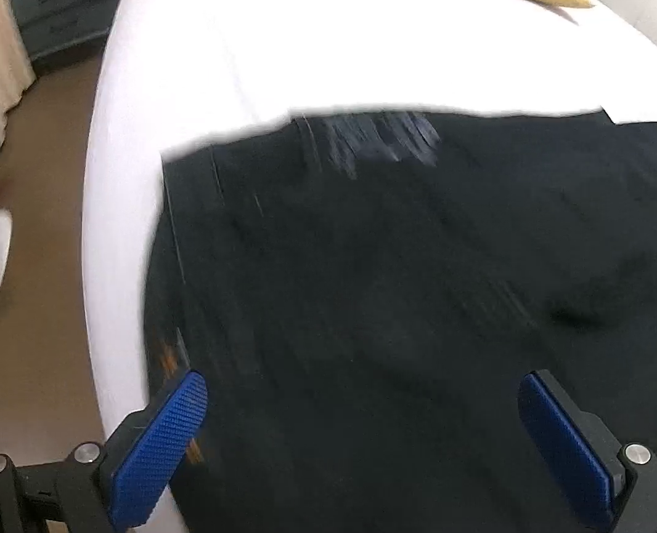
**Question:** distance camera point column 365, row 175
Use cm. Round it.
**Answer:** Roughly 29 cm from the viewpoint.

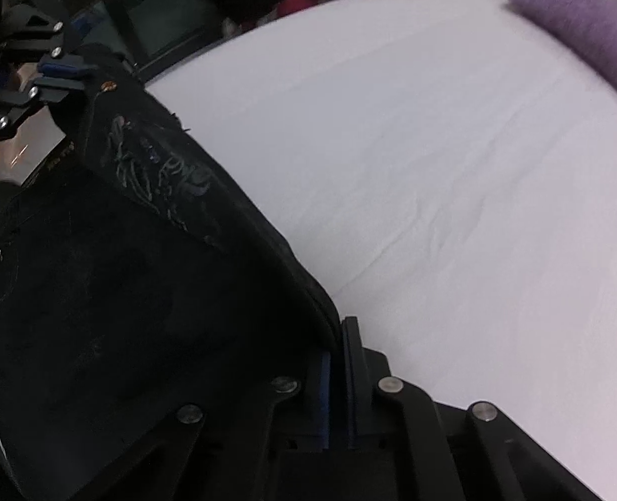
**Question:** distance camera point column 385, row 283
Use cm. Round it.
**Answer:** Roughly 23 cm from the viewpoint.

